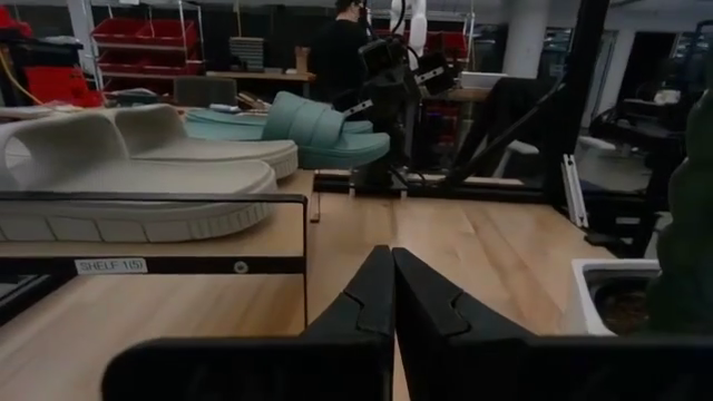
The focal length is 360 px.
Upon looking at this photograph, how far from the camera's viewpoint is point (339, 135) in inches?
15.03

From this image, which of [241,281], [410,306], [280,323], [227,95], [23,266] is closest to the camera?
[410,306]

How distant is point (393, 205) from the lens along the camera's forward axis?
0.708m

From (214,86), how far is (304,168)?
9.103 feet

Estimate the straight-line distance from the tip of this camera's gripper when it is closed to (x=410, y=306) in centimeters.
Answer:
3.0

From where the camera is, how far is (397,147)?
712mm

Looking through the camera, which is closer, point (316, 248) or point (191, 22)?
point (316, 248)

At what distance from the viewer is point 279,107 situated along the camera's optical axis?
38.1cm

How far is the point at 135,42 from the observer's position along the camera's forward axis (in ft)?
13.893

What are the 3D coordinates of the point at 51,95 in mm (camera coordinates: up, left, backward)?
(724, 2046, -2379)

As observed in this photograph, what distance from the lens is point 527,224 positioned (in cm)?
65.2

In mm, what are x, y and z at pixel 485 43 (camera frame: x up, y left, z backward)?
(1999, -1580, -4484)

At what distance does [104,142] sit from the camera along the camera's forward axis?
25.9 centimetres

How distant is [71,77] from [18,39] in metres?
0.342

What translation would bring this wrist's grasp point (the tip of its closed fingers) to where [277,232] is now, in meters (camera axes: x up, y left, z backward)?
(0.004, 0.054, -0.087)

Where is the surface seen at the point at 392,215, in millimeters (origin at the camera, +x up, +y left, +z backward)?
(-21, -62, -663)

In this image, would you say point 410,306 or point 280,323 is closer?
point 410,306

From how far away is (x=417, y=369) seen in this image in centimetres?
7.6

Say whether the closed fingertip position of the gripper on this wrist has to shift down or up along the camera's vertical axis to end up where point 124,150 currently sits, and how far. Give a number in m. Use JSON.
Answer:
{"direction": "up", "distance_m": 0.059}

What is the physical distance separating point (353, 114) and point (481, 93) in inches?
82.10

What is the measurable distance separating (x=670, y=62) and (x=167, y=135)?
20.328 feet

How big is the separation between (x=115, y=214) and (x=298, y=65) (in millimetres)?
4696

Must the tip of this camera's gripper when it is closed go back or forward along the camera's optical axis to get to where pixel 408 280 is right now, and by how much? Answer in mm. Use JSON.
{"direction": "back", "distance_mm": 27}

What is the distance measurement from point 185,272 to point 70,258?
5.5 centimetres

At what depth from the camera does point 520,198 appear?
2.507 ft

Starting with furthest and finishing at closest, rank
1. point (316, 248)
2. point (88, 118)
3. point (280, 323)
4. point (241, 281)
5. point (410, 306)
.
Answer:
1. point (316, 248)
2. point (241, 281)
3. point (280, 323)
4. point (88, 118)
5. point (410, 306)
